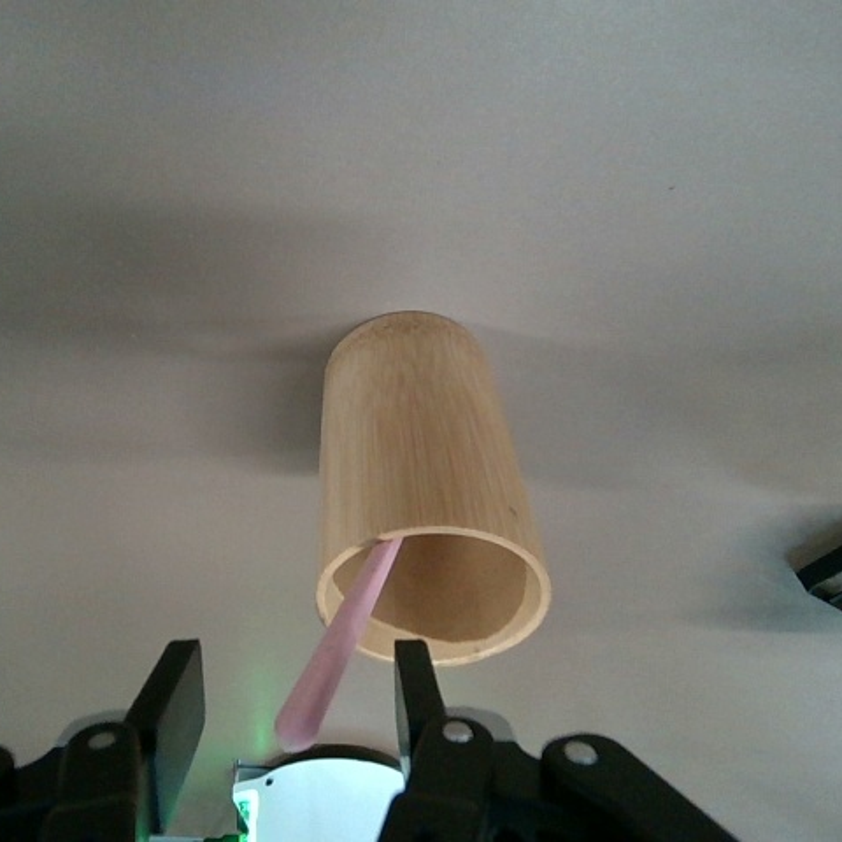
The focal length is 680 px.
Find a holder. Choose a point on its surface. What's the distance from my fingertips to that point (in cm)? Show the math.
Where the fingertips would meet: at (298, 670), depth: about 16.4 cm
Holder: at (423, 472), depth: about 22.4 cm
Ahead = object depth - fingertip depth = 22.4 - 16.4 = 6.0 cm
Right of the fingertips: about 3.7 cm
Down from the fingertips: about -4.4 cm
Total distance = sqrt(ahead^2 + right^2 + down^2) = sqrt(6.0^2 + 3.7^2 + (-4.4)^2) = 8.3 cm
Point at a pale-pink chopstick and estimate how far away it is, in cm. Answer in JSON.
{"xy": [327, 663], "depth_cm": 15.3}
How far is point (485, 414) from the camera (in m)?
0.260
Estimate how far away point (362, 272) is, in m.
0.286
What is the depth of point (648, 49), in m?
0.230
